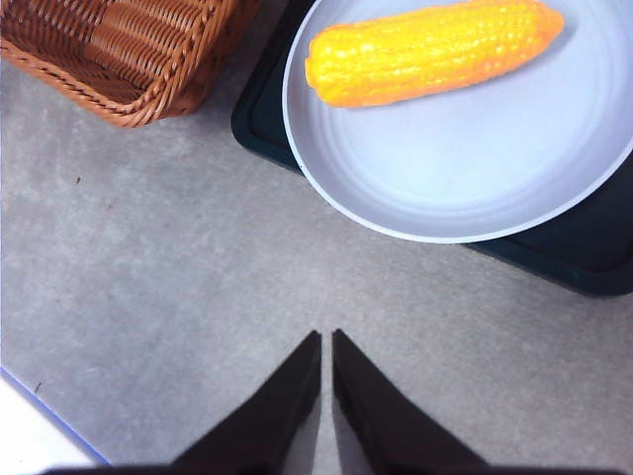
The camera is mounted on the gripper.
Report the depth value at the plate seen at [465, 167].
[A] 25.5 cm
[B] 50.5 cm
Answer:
A
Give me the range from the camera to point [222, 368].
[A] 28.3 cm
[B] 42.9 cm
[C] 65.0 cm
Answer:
A
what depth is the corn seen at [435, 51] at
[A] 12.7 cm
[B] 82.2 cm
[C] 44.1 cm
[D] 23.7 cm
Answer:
D
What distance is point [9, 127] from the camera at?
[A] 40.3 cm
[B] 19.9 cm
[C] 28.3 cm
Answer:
A
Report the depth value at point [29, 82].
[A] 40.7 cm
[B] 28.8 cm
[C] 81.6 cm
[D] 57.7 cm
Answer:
A
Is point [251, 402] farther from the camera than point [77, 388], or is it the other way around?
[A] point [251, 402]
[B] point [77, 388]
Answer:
B
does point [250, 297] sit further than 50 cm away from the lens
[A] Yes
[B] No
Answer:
B
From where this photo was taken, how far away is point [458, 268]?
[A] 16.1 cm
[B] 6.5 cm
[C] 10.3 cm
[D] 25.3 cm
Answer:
D
